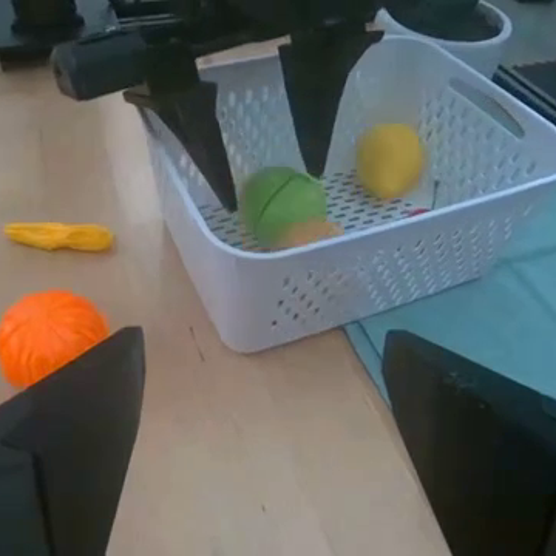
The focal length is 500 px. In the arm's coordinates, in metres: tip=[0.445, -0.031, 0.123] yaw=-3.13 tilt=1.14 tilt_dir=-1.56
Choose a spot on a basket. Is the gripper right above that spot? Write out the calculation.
Basket: pixel (280, 294)
Spot straight below the gripper: (244, 545)
Error right in the image: about 0.016 m
Error up in the image: about 0.086 m
Image right, in the arm's axes = (cos(yaw), sin(yaw)) = (cos(-3.13), sin(-3.13)) = (-1.000, -0.012)
Image up, in the arm's axes = (-sin(yaw), cos(yaw)) = (0.012, -1.000)
Move = error right * image right + error up * image up = 0.016 * (-1.000, -0.012) + 0.086 * (0.012, -1.000) = (-0.015, -0.086) m
New position = tip + move = (0.445, -0.031) + (-0.015, -0.086) = (0.430, -0.117) m
Distance to move = sqrt((-0.015)^2 + (-0.086)^2) = 0.087 m
Lined up (within 0.02 m)? 0.087 >= 0.02, so no
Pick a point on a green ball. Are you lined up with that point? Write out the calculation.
Green ball: pixel (284, 198)
Spot straight below the gripper: (244, 545)
Error right in the image: about 0.027 m
Error up in the image: about 0.167 m
Image right, in the arm's axes = (cos(yaw), sin(yaw)) = (cos(-3.13), sin(-3.13)) = (-1.000, -0.012)
Image up, in the arm's axes = (-sin(yaw), cos(yaw)) = (0.012, -1.000)
Move = error right * image right + error up * image up = 0.027 * (-1.000, -0.012) + 0.167 * (0.012, -1.000) = (-0.025, -0.167) m
New position = tip + move = (0.445, -0.031) + (-0.025, -0.167) = (0.420, -0.198) m
Distance to move = sqrt((-0.025)^2 + (-0.167)^2) = 0.169 m
Lined up (within 0.02 m)? 0.169 >= 0.02, so no
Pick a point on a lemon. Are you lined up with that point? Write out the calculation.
Lemon: pixel (391, 149)
Spot straight below the gripper: (244, 545)
Error right in the image: about 0.101 m
Error up in the image: about 0.221 m
Image right, in the arm's axes = (cos(yaw), sin(yaw)) = (cos(-3.13), sin(-3.13)) = (-1.000, -0.012)
Image up, in the arm's axes = (-sin(yaw), cos(yaw)) = (0.012, -1.000)
Move = error right * image right + error up * image up = 0.101 * (-1.000, -0.012) + 0.221 * (0.012, -1.000) = (-0.098, -0.222) m
New position = tip + move = (0.445, -0.031) + (-0.098, -0.222) = (0.347, -0.253) m
Distance to move = sqrt((-0.098)^2 + (-0.222)^2) = 0.243 m
Lined up (within 0.02 m)? 0.243 >= 0.02, so no
